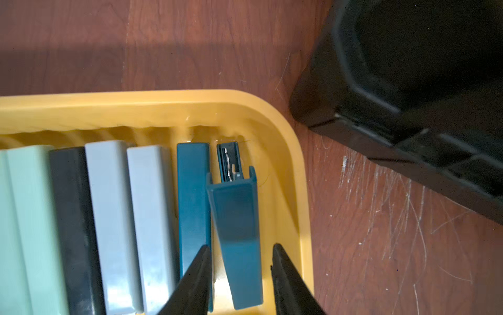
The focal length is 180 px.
[request] Would the yellow storage box @ (163, 104) be described as being to the right of the gripper?
[reply] Nope.
[request] Work out the camera-relative left/right, up/down and forward/back move that takes the toolbox @ (236, 231) to the spot where the yellow storage box @ (163, 104) is. In inches, please. No need to be exact. Count left and up and forward as positive.
[reply] [2, 3, 0]
